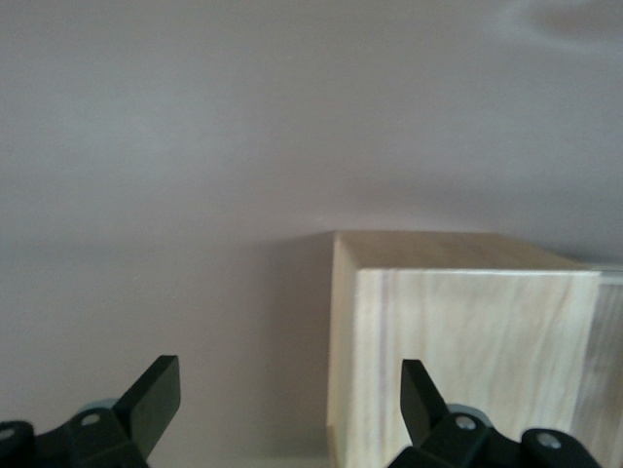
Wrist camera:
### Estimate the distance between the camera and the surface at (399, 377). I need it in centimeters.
40.8 cm

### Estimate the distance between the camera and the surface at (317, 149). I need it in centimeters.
56.5 cm

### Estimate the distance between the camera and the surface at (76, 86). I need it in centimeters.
53.3 cm

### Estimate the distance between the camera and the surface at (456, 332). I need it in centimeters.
39.9 cm

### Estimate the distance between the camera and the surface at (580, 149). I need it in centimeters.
58.5 cm

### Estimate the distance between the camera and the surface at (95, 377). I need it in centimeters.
61.4 cm

